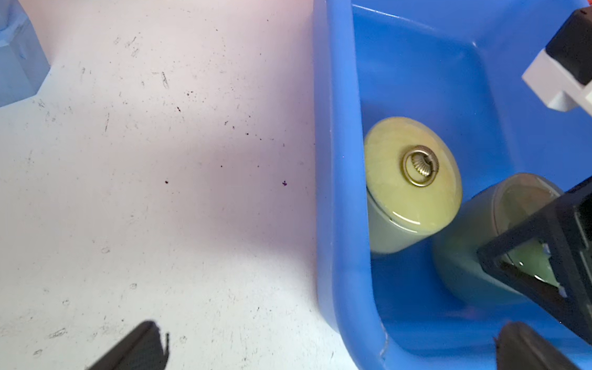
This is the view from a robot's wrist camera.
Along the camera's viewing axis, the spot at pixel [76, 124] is 0.276 m out.
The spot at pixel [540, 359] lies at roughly 0.077 m from the camera.
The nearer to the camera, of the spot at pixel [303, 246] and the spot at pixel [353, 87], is the spot at pixel [353, 87].
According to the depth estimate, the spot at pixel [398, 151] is 0.230 m from the camera.
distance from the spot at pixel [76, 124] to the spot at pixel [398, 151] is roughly 0.237 m
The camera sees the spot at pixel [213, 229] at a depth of 0.276 m.
